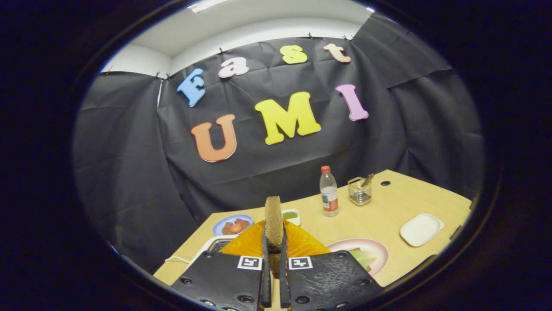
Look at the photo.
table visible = YES
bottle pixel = x=329, y=192
